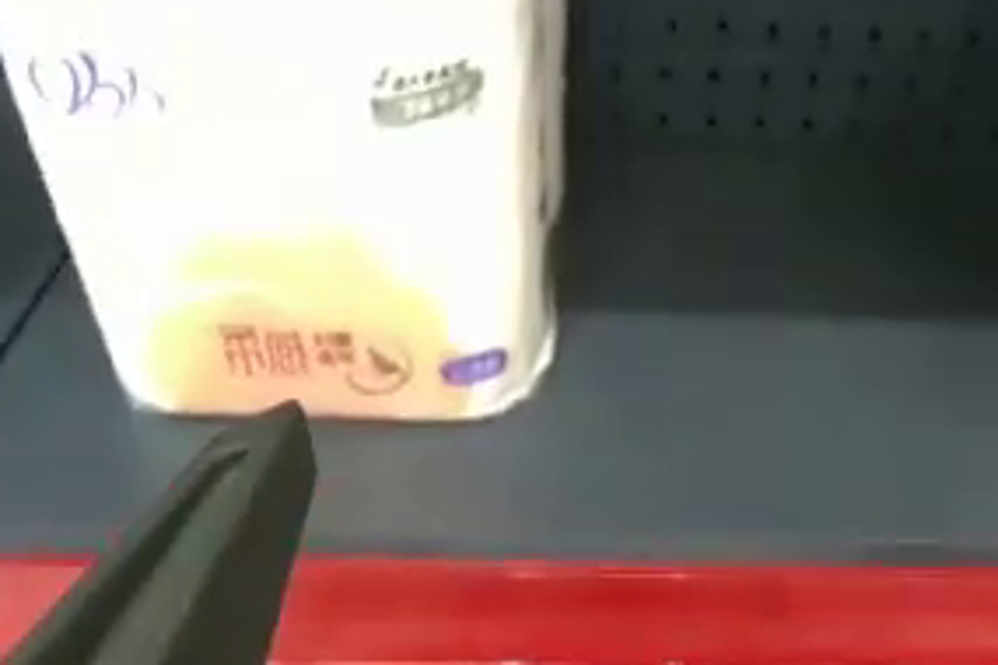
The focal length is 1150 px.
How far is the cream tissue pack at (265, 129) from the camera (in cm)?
34.8
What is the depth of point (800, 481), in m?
0.40
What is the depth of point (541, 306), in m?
0.41
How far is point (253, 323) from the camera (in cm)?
38.6
